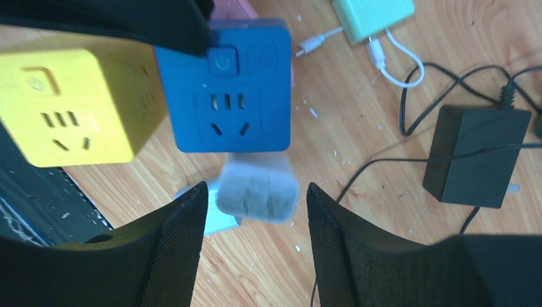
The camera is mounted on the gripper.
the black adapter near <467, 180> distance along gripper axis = 0.030 metres
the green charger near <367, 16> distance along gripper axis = 0.094 metres
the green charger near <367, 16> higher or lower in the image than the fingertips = higher
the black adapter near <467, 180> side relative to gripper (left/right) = right
